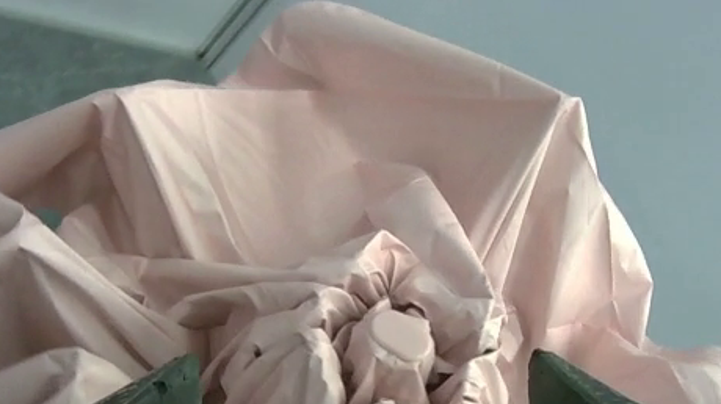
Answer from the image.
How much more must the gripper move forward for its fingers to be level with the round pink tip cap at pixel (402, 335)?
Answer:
around 0.054 m
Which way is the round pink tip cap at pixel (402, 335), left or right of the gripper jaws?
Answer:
right
